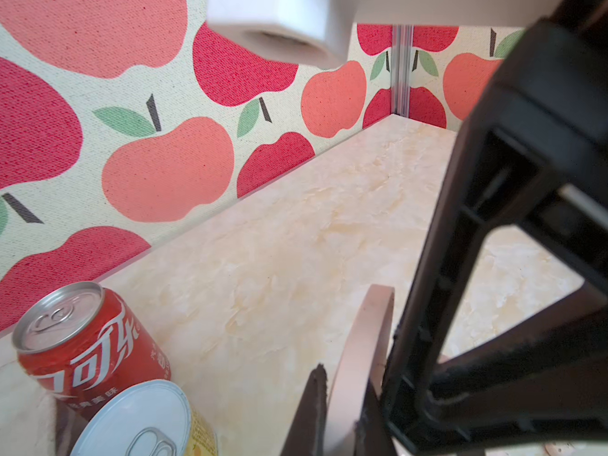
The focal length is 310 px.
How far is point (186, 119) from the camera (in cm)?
44.8
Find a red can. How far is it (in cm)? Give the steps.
Position in the image: (88, 351)
Edge pixels: (45, 297), (117, 392)
Apparent size = sqrt((117 - 45)^2 + (392 - 297)^2) = 119 px
Physical size ≈ 8.4 cm
Distance from the camera = focal length * physical size / apparent size = 310 * 8.4 / 119 = 21.9 cm
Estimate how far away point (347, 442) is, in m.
0.071
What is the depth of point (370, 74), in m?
0.689
